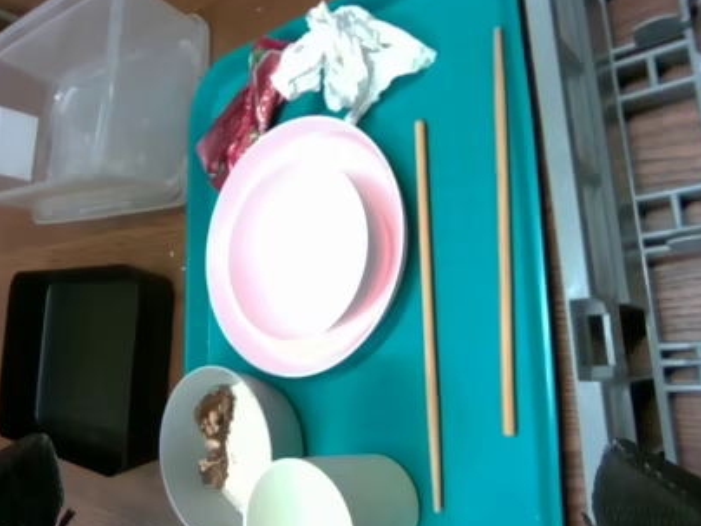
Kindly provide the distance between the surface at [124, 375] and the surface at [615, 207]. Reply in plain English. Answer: Looks like 19 in.
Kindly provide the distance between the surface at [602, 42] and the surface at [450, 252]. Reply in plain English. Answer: Looks like 5 in.
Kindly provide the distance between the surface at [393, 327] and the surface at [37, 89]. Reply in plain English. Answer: Looks like 23 in.
